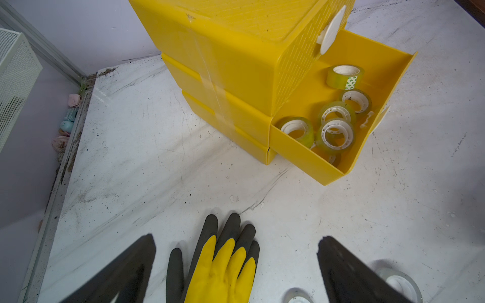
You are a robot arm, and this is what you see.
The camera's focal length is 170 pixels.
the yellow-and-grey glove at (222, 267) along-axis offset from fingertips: 86 mm
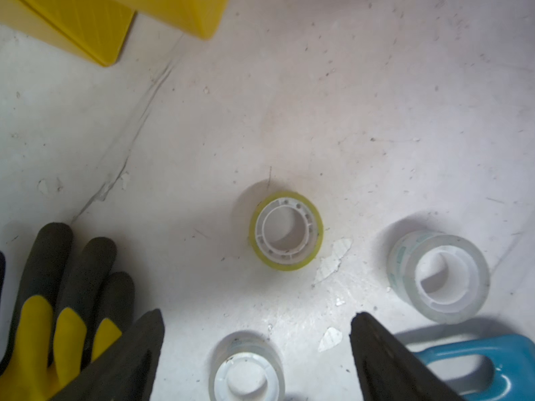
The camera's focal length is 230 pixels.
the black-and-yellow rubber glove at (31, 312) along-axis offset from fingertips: 20 mm
